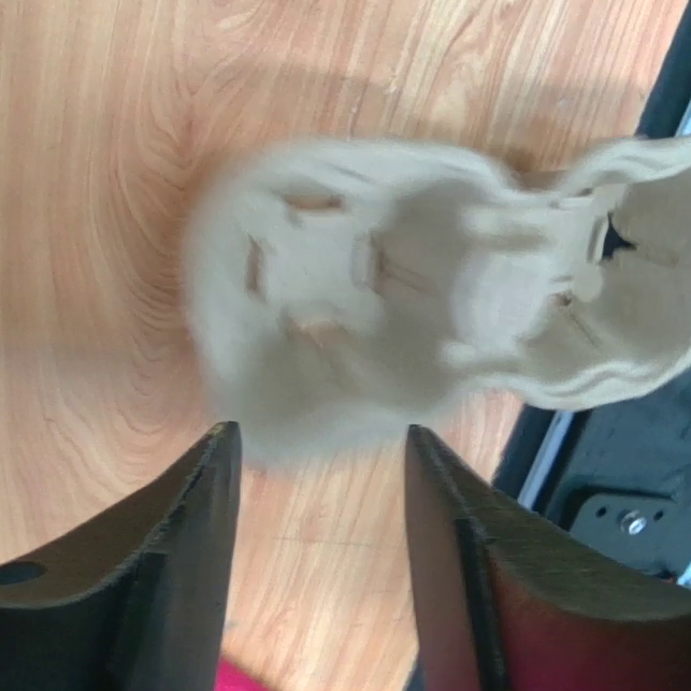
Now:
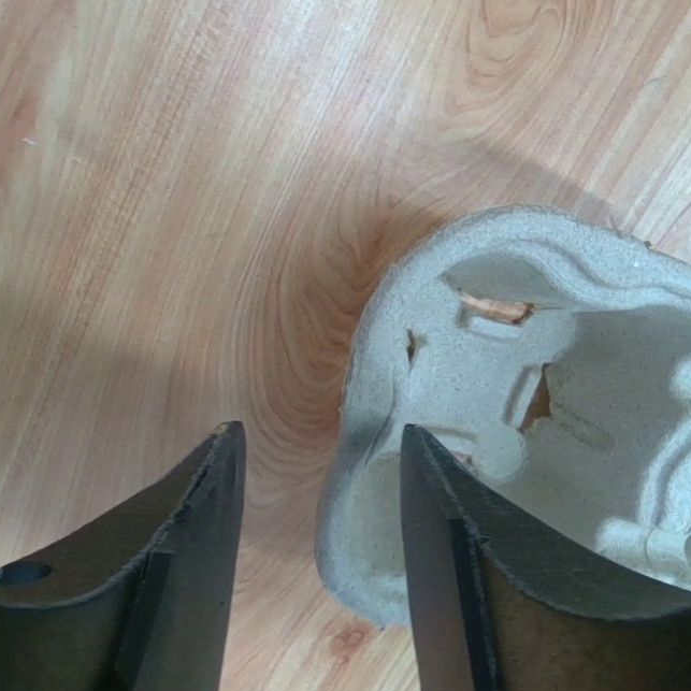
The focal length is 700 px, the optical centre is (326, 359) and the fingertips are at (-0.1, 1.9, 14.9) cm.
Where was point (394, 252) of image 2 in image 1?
[205, 132]
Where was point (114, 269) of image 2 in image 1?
out of view
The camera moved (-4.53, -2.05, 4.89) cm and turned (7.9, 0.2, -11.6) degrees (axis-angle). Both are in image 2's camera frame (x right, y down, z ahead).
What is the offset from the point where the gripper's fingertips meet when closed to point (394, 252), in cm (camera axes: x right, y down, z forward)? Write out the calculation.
Match in image 1: (205, 132)
Lens distortion: small
Corrected for the turn = (205, 132) rotated by (-7.9, -0.2, 11.6) degrees = (244, 215)
Disparity in x = 244 - 394 = -150 px
Pixels from centre = 244 - 326 = -82 px
Depth = (focal length * move right - pixels from centre * move ahead) / disparity = (700 * (-4.53) - (-82) * 4.89) / (-150) = (-3171 - (-400.98)) / (-150) = -2770.02 / (-150) = 18.5 cm
Right of the camera = (x - centre x) * depth / focal length = (394 - 326) * 18.5 / 700 = 1.8 cm
Down from the camera = (y - centre y) * depth / focal length = (252 - 359) * 18.5 / 700 = -2.8 cm
From the fingertips = (right, down, depth) - fingertips = (1.8, -2.8, 18.5) - (-0.1, 1.9, 14.9) = (1.9, -4.7, 3.6) cm
Between the fingers? no
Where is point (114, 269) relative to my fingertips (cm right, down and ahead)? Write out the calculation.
Match in image 1: out of view, so can't triangulate
Estimated depth ≈ 16.9 cm
Right of the camera = (x - centre x) * depth / focal length = (114 - 326) * 16.9 / 700 = -5.1 cm
Down from the camera = (y - centre y) * depth / focal length = (269 - 359) * 16.9 / 700 = -2.2 cm
From the fingertips = (right, down, depth) - fingertips = (-5.1, -2.2, 16.9) - (-0.1, 1.9, 14.9) = (-5.0, -4.1, 2.0) cm
Between the fingers? no
